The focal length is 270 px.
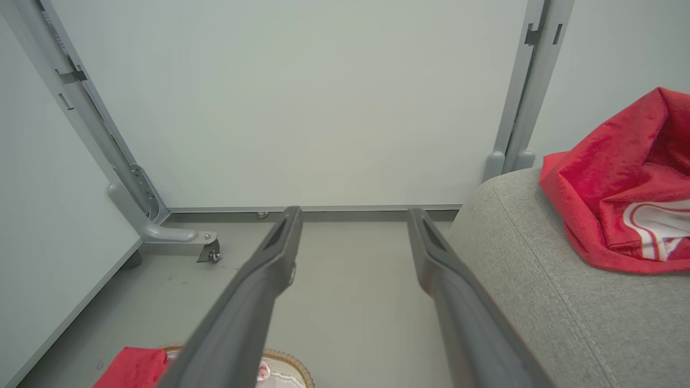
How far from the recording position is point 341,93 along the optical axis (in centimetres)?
58.0

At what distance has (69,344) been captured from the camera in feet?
1.842

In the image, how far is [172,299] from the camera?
25.34 inches

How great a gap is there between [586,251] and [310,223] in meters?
0.684

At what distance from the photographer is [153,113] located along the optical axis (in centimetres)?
64.2

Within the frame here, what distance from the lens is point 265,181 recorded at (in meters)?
0.733

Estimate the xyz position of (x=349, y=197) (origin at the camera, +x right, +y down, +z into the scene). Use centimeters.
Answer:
(1.2, 1.2, 73.9)

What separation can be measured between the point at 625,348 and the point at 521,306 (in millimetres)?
80

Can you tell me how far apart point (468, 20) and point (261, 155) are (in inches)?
21.36

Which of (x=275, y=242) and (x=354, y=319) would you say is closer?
(x=275, y=242)

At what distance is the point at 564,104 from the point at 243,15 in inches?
27.07

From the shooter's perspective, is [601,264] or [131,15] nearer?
[601,264]

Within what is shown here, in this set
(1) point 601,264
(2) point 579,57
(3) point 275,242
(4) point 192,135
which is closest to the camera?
(3) point 275,242

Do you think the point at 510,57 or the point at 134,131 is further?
the point at 134,131

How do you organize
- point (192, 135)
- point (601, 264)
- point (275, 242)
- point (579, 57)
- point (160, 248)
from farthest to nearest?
point (160, 248)
point (192, 135)
point (579, 57)
point (601, 264)
point (275, 242)

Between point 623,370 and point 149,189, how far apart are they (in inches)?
38.97

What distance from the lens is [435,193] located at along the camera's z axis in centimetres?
70.7

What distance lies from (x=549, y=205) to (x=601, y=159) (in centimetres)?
6.8

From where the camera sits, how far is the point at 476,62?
1.715ft

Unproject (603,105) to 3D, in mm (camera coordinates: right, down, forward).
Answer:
(552, -188, 538)

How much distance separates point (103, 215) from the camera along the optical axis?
0.607 meters

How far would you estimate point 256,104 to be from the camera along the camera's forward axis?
2.003ft

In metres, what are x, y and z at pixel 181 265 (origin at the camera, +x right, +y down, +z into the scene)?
(-0.459, 0.203, 0.735)
